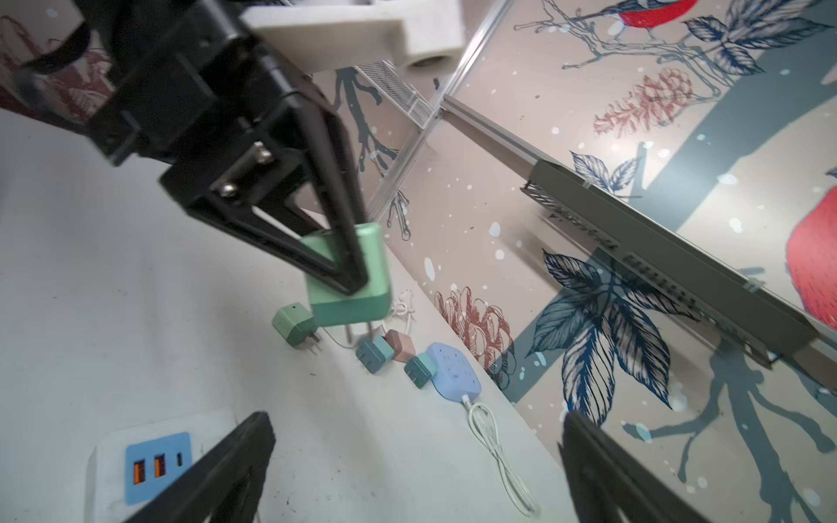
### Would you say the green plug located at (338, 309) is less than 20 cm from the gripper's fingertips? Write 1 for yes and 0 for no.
1

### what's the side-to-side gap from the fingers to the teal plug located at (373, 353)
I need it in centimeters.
5.9 cm left

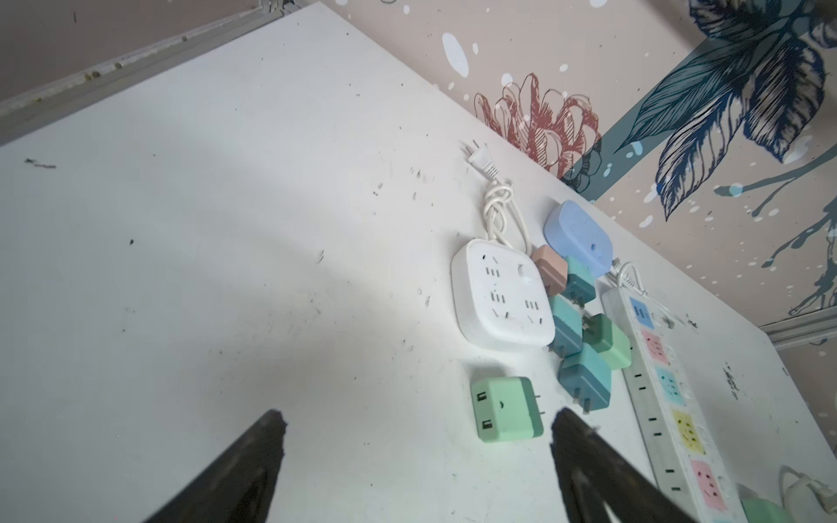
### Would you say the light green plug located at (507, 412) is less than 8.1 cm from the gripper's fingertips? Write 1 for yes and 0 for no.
0

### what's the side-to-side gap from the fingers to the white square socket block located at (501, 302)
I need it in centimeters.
7.9 cm right

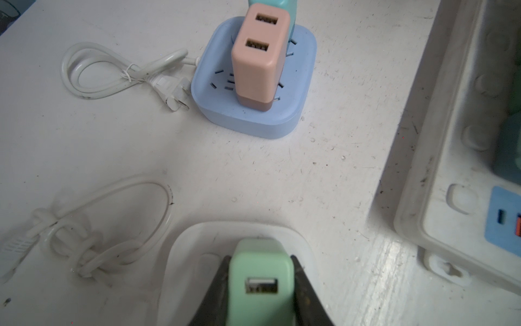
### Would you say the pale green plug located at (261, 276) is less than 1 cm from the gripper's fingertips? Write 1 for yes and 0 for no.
0

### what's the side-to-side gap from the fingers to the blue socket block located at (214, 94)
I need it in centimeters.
3.5 cm left

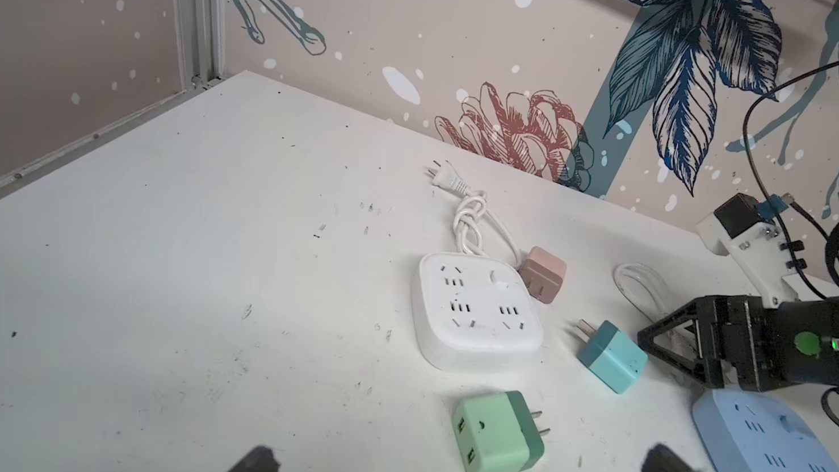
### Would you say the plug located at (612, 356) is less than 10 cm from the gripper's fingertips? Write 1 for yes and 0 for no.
0

